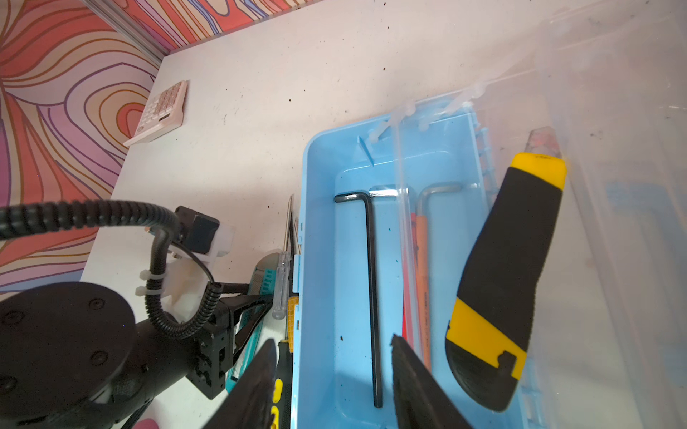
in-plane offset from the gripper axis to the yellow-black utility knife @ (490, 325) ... 9.2 cm to the right, 2.6 cm down
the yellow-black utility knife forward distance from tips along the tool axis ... 3.1 cm
